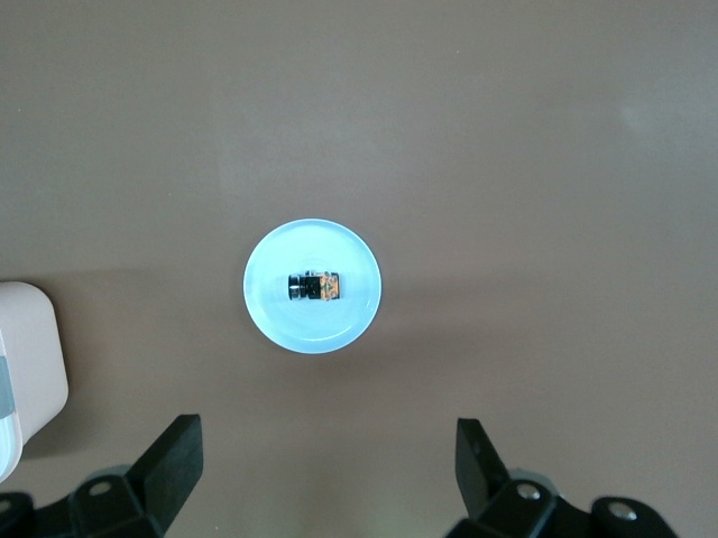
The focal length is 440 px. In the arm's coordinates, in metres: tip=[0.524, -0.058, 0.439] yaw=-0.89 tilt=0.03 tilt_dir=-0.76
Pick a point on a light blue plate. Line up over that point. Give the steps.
Light blue plate: pixel (305, 325)
Where the gripper would land: (340, 279)
Gap right in the image ≈ -0.049 m
Gap up in the image ≈ -0.064 m
Image right, in the arm's axes = (cos(yaw), sin(yaw)) = (cos(-0.89), sin(-0.89)) = (0.629, -0.777)
Image up, in the arm's axes = (-sin(yaw), cos(yaw)) = (0.777, 0.629)
Move = gap right * image right + gap up * image up = -0.049 * (0.629, -0.777) + (-0.064) * (0.777, 0.629) = (-0.081, -0.002) m
New position = tip + move = (0.524, -0.058) + (-0.081, -0.002) = (0.443, -0.060) m
Length of the move = sqrt((-0.081)^2 + (-0.002)^2) = 0.081 m
Already lined up (within 0.02 m)? 0.081 >= 0.02, so no
